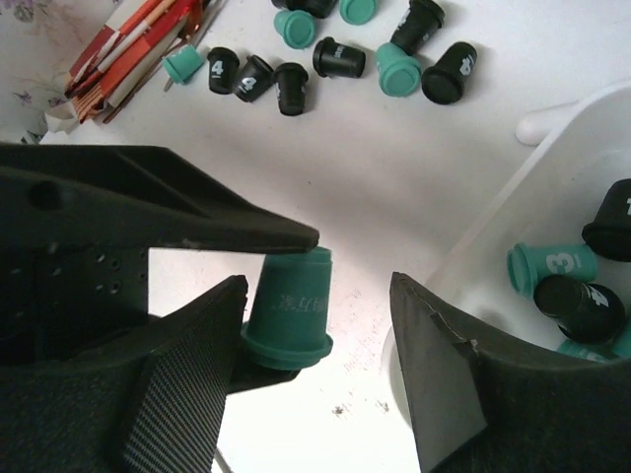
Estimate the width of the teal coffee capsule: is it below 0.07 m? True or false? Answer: true
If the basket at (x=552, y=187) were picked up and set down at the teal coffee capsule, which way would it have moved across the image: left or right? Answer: left
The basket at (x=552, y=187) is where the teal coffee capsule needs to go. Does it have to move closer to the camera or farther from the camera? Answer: farther
